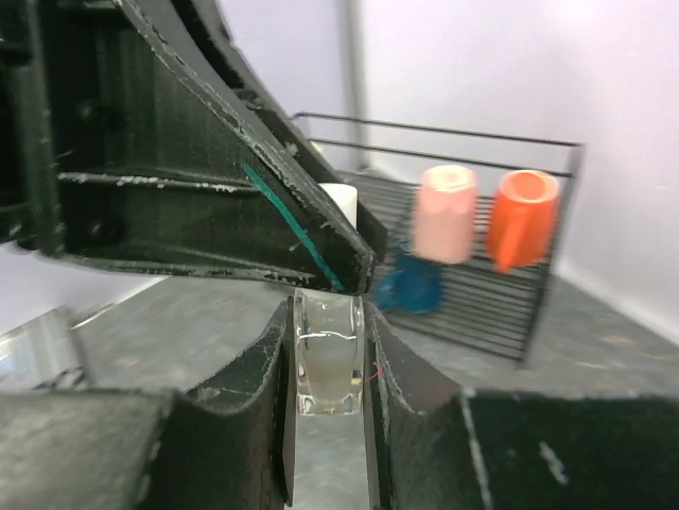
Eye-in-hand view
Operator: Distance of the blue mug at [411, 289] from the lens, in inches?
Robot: 24.8
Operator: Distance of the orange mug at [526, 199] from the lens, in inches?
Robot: 18.7
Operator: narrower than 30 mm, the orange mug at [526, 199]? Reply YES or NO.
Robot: NO
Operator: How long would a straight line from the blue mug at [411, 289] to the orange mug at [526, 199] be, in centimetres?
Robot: 22.1
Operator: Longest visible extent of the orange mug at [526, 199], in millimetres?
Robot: 119
